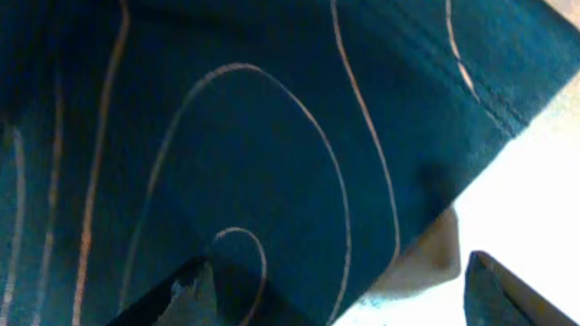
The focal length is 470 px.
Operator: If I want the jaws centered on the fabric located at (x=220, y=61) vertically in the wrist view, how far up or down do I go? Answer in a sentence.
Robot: The up/down move of the end effector in its own frame that lines it up with the fabric located at (x=220, y=61) is 0.045 metres up.
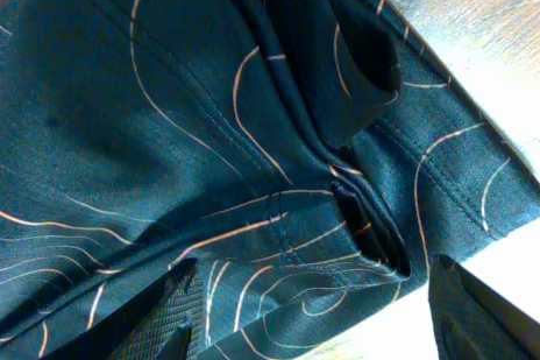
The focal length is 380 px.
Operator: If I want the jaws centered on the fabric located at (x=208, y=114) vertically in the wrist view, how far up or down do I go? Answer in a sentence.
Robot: The up/down move of the end effector in its own frame that lines it up with the fabric located at (x=208, y=114) is 0.039 metres up.
